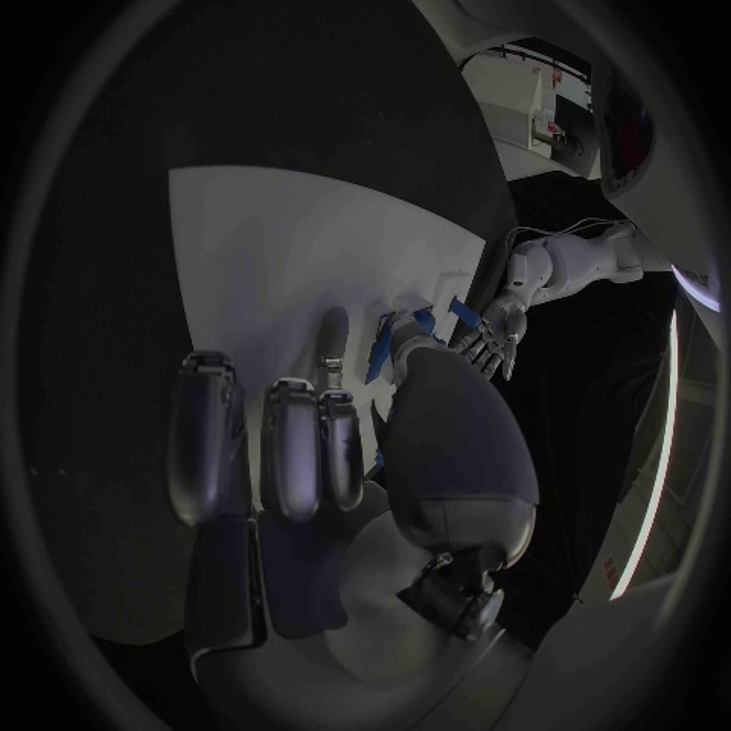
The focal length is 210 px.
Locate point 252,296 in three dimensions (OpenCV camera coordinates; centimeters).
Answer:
(-5.7, -2.9, 9.8)

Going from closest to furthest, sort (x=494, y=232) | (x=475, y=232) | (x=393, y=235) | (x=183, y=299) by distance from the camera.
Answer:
1. (x=183, y=299)
2. (x=393, y=235)
3. (x=475, y=232)
4. (x=494, y=232)

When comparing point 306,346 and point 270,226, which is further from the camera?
point 306,346

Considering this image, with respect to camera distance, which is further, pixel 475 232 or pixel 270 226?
pixel 475 232

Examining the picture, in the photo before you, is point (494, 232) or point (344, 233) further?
point (494, 232)

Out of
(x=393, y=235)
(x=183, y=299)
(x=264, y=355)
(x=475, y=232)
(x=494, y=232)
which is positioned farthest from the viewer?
(x=494, y=232)

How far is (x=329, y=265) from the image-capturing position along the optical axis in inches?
4.90

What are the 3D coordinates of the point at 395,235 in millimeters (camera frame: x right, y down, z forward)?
(28, -84, 151)

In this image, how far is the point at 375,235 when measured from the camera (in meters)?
0.138

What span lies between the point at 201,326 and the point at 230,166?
0.203 feet

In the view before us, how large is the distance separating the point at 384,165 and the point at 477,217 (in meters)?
0.231

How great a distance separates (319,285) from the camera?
0.127 metres

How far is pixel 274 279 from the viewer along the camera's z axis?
103mm

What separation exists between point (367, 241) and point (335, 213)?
3.3 cm

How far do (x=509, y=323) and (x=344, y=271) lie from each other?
0.369 meters

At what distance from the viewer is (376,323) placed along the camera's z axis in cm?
19.2

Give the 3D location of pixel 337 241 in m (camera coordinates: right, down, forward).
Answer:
(-0.014, -0.062, 0.119)

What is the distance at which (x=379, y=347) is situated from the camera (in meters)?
0.195

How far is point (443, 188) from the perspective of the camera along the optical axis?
0.169 meters

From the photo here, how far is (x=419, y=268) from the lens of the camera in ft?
0.649

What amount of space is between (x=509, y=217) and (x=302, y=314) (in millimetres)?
583

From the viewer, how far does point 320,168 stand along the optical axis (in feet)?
0.292

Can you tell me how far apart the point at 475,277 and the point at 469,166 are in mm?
234
